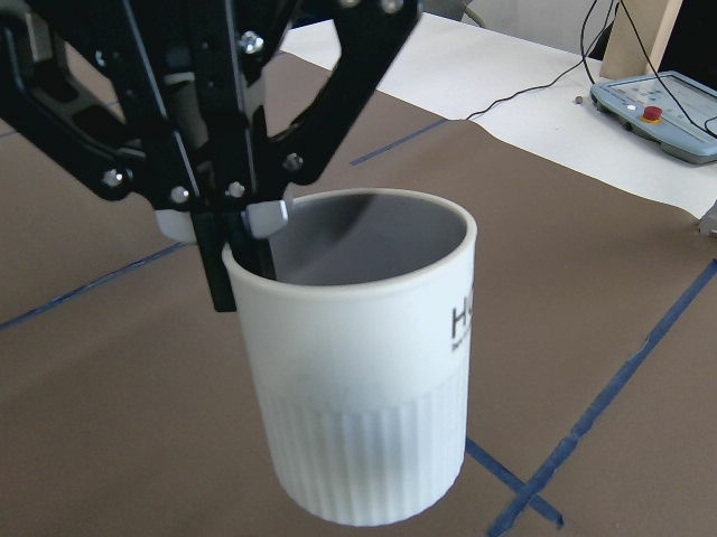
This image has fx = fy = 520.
From the lens, the point at (x=277, y=492) is about 14in away.
Measured from the camera, the point at (x=25, y=151) is 28in away.
The distance from the camera to the point at (x=467, y=50) is 50in.
The estimated depth of the point at (x=187, y=20) from the camera is 5in.
The scene depth at the point at (x=562, y=149) is 35in.
In camera coordinates, the point at (x=667, y=145) has a depth of 34in.
Going straight from the point at (x=467, y=50) to the point at (x=187, y=20) covers 49in.
